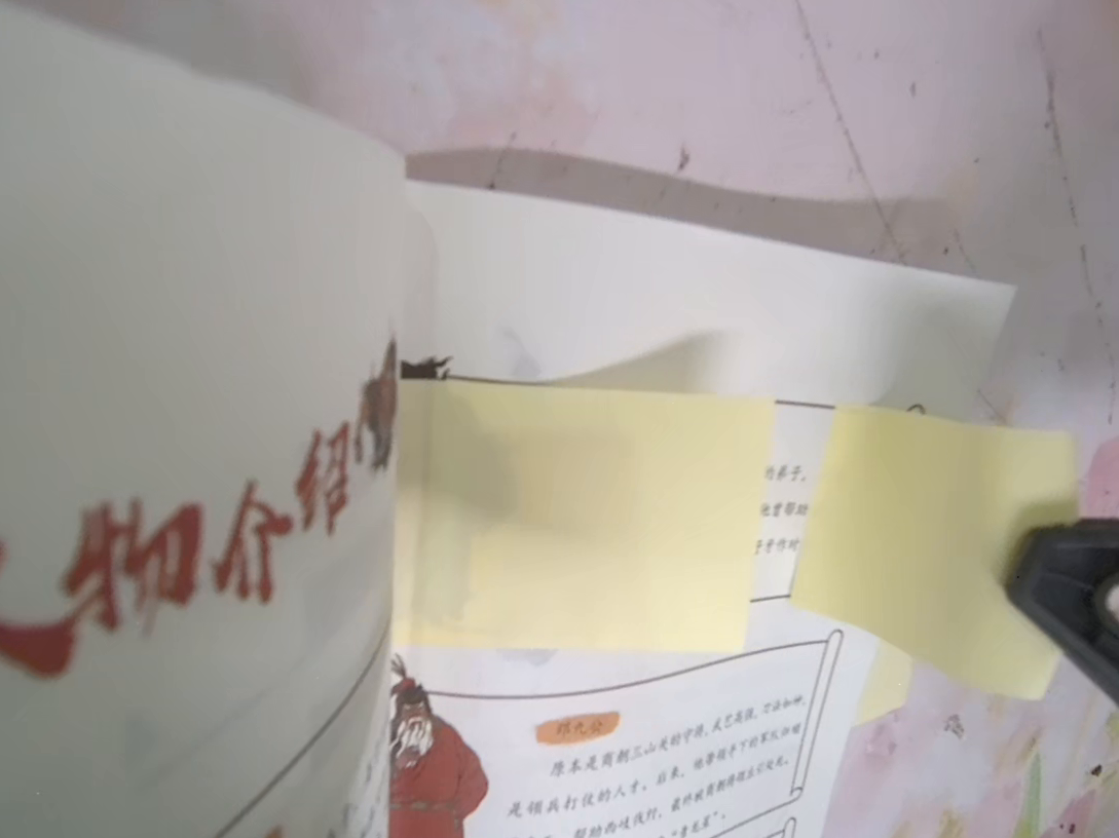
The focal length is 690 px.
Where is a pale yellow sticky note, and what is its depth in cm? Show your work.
Location: (933, 496)
Opposite edges: (919, 660), (953, 422)
Apparent span = √((953 − 919)² + (660 − 422)²) = 240 px
Real span ≈ 5.1 cm
Depth = focal length × real span / apparent span = 690 × 5.1 / 240 = 14.7 cm
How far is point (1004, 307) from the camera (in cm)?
20.9
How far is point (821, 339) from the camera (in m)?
0.174
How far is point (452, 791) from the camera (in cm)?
15.6
